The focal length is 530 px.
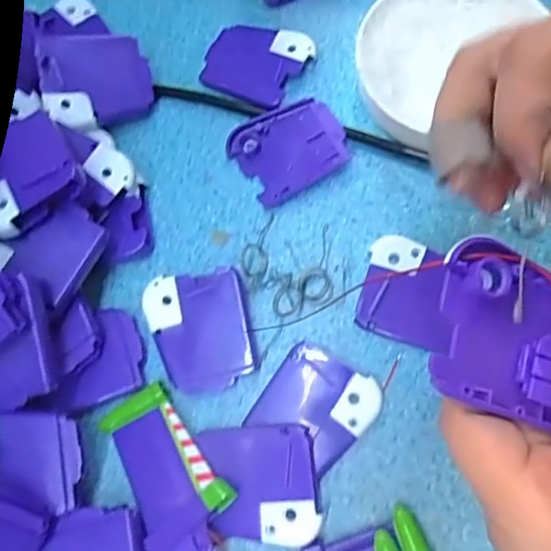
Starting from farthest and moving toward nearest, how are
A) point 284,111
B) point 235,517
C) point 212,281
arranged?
point 284,111 → point 212,281 → point 235,517

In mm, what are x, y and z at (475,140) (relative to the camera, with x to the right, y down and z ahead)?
(64, -43, 170)

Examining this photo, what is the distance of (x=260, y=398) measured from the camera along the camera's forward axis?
0.271 meters

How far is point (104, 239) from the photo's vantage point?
271 mm

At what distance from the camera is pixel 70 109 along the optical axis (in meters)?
0.299

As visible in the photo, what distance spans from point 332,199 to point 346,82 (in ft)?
0.245

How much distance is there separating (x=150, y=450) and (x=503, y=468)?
0.551 ft

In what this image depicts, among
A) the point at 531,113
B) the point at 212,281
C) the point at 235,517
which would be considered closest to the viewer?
the point at 531,113

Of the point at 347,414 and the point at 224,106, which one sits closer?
the point at 347,414

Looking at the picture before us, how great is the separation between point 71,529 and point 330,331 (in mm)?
151

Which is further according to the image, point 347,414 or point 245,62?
point 245,62

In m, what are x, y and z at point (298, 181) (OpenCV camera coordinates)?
(0.013, -0.053, 0.299)

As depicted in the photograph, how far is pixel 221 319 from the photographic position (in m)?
0.273

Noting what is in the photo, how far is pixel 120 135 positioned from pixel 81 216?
73mm

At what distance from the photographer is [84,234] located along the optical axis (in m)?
0.269

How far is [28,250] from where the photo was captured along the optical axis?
26.7cm

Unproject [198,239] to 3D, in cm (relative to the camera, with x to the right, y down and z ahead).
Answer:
(-4.3, -2.0, 29.9)

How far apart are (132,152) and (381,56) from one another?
0.502ft

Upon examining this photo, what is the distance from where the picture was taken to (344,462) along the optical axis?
0.856ft

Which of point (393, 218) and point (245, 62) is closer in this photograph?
point (393, 218)

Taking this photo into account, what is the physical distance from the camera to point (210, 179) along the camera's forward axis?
30.8 centimetres

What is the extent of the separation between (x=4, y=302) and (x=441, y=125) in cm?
18.8

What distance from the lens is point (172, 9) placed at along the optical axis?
34.0 cm
